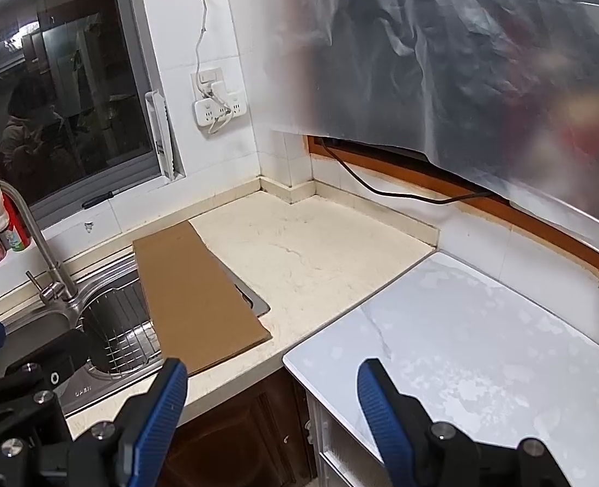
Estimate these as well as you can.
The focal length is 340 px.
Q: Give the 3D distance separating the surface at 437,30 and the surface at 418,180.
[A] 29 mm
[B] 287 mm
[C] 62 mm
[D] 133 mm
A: [B]
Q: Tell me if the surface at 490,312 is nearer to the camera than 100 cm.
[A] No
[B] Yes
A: [B]
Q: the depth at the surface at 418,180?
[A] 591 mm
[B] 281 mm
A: [A]
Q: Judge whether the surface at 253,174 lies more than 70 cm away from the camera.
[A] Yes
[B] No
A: [A]
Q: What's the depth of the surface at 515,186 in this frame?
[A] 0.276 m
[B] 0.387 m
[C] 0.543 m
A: [B]
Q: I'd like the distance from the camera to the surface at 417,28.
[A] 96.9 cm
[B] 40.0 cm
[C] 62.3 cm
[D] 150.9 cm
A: [B]
